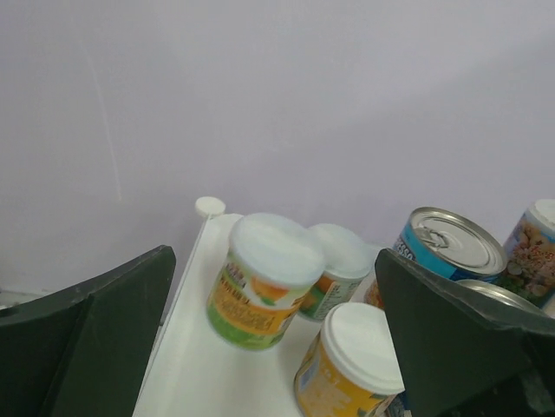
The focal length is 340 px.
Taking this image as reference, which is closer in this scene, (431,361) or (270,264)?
(431,361)

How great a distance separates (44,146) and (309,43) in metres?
0.374

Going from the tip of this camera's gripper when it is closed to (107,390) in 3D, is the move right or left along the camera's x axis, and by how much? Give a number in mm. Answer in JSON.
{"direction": "left", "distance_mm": 46}

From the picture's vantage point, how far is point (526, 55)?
0.398 metres

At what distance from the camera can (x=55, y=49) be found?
1.276 ft

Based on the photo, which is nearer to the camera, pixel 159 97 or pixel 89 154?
pixel 159 97

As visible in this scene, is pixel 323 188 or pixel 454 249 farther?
pixel 323 188

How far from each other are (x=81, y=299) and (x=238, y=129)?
1.251 ft

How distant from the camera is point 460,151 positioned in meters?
0.468

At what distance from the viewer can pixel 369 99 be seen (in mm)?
425

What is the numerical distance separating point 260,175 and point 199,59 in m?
0.169

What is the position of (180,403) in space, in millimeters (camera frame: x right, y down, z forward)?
(-64, 123, 217)

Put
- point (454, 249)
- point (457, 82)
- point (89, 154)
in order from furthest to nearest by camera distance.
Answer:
1. point (89, 154)
2. point (457, 82)
3. point (454, 249)

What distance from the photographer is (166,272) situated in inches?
5.62

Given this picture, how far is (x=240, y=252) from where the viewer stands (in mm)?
238

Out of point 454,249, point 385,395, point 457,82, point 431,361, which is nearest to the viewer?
point 431,361

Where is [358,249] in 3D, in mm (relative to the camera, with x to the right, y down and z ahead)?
(72, 33, 308)

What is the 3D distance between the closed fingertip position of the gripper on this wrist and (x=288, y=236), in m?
0.117

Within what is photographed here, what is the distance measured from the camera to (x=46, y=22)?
374 mm

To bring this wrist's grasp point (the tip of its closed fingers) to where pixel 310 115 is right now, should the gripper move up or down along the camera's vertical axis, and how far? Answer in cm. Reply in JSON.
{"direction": "up", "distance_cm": 14.5}

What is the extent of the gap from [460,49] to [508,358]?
43.4 centimetres

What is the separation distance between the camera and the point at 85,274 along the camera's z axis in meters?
0.584

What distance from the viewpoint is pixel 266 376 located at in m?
0.253

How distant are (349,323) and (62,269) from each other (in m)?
0.550

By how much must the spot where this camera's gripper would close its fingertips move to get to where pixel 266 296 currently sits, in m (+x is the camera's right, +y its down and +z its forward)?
(-0.006, 0.040, 0.089)

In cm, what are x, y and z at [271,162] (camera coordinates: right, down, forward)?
(-1.1, -7.1, 47.1)

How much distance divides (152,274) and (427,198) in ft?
1.551
